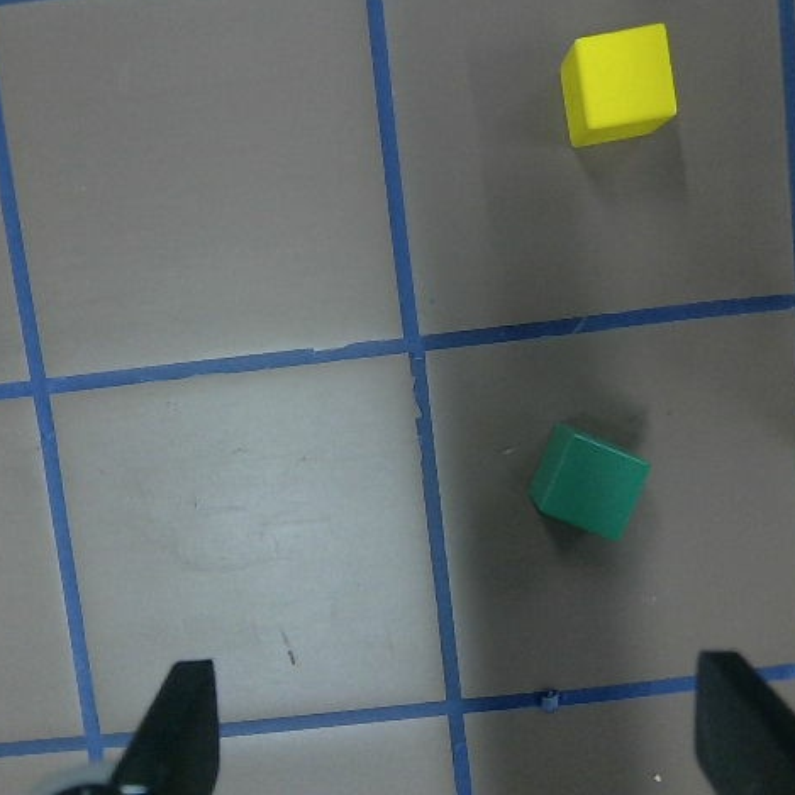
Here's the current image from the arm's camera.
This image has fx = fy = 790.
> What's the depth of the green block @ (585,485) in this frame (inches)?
17.9 inches
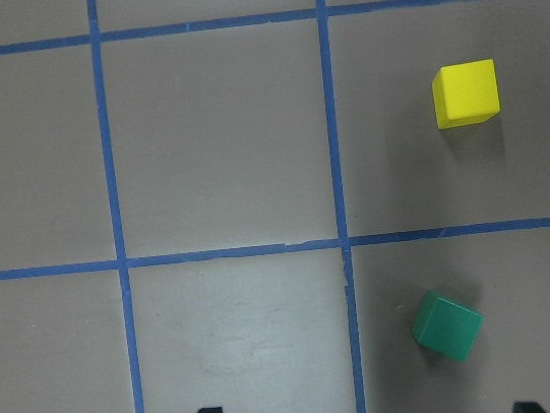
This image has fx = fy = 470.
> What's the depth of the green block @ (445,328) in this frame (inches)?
18.0 inches
